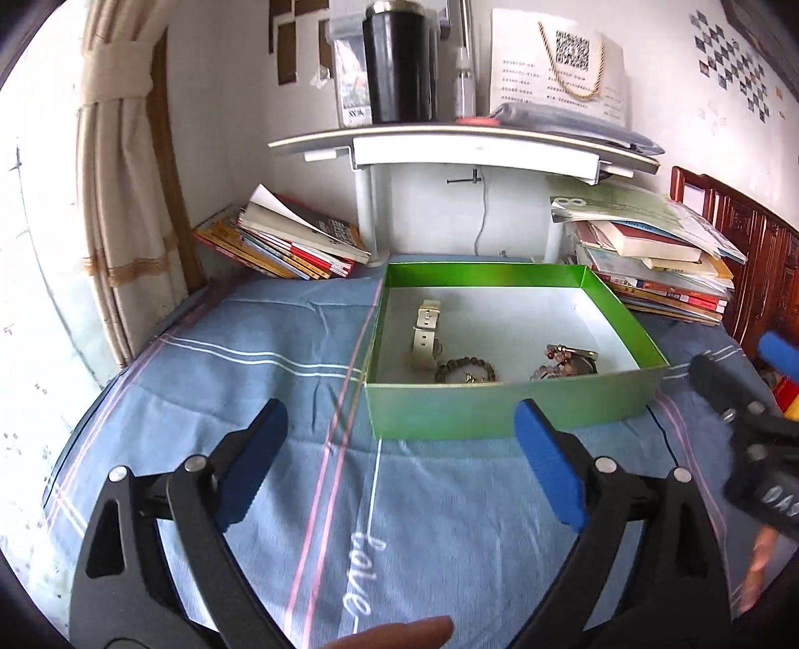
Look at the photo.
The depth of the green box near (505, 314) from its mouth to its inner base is 7.0 centimetres.
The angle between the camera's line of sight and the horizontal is 36°.
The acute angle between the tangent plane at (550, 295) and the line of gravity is 11°.
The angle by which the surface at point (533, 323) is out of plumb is 88°.
